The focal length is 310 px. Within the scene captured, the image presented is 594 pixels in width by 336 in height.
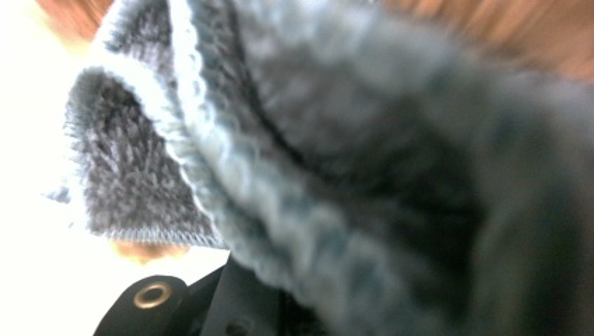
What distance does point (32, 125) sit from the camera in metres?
0.156

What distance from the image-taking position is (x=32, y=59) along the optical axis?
6.57 inches

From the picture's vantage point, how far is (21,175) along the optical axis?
0.149 meters

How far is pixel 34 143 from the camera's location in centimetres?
15.2

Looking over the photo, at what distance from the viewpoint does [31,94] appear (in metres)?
0.161

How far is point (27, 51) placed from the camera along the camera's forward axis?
0.552ft
